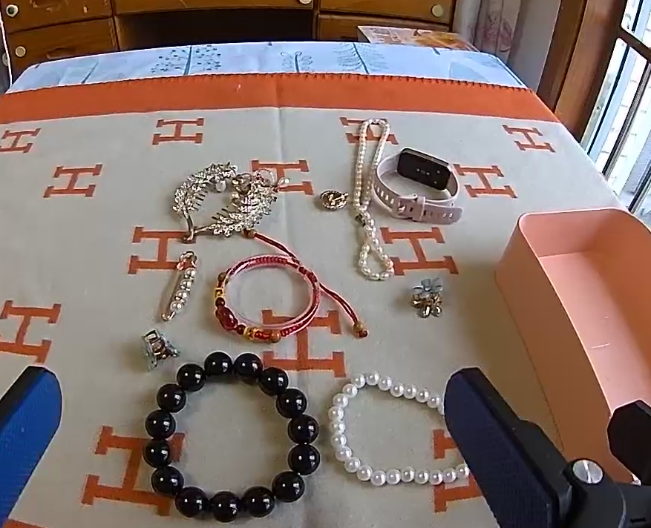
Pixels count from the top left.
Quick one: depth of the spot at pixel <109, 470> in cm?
19.4
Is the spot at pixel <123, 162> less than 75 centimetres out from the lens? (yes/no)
yes
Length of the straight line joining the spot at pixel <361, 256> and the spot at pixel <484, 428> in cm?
20.9
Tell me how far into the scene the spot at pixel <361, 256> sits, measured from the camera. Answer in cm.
30.0
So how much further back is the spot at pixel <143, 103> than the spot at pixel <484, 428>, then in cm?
32.4
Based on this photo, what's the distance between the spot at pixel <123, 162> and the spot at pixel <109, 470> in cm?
25.8
